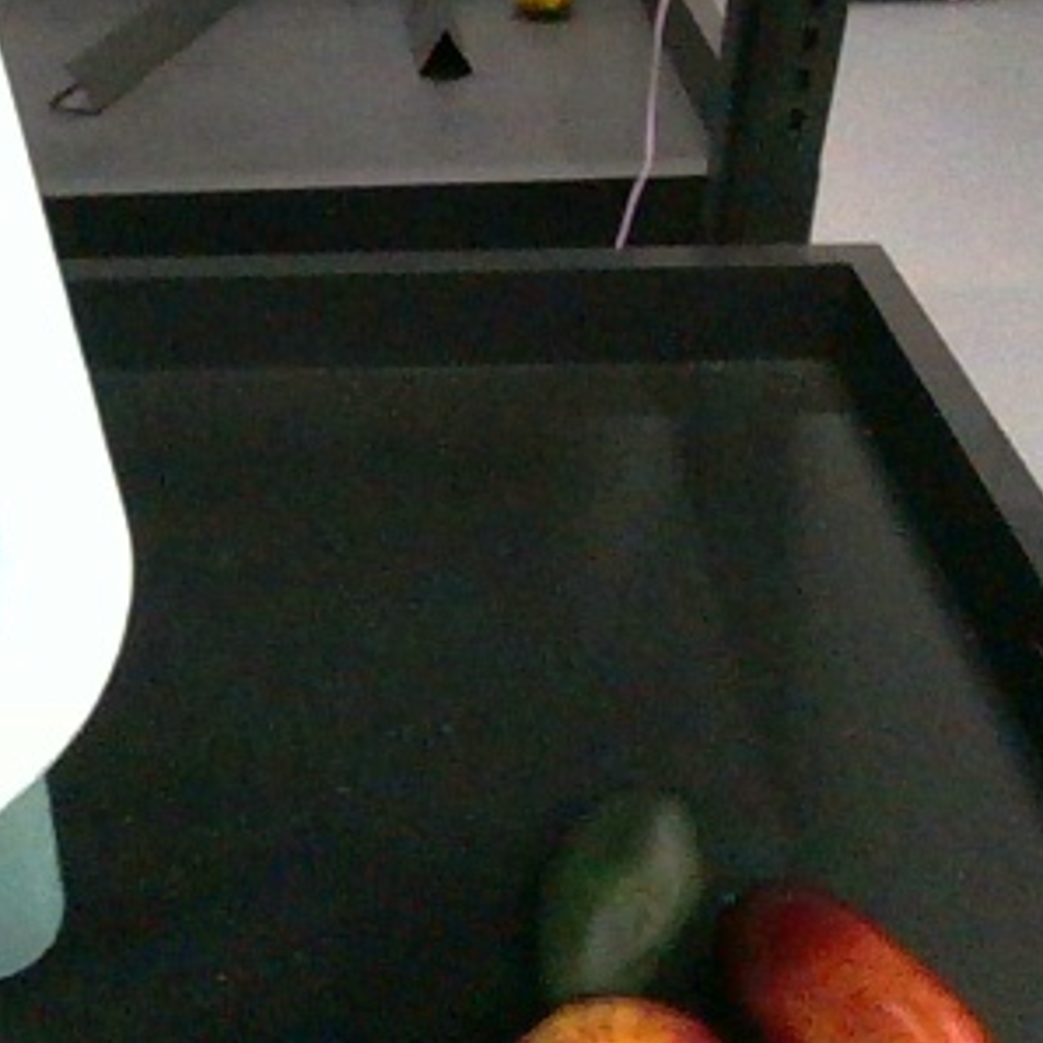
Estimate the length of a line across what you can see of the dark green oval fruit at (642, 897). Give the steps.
Real span: about 5.9 cm
Edge pixels: (540, 897), (701, 897)
Span in pixels = 701 - 540 = 161 px
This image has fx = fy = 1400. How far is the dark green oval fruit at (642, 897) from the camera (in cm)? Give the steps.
Depth = focal length * real span / span in pixels = 1400 * 5.9 / 161 = 51.3 cm
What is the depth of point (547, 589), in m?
0.715
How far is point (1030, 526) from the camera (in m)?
0.648
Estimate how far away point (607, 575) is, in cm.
72.2
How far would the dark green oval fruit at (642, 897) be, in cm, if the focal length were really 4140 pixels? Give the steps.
Depth = focal length * real span / span in pixels = 4140 * 5.9 / 161 = 151.7 cm
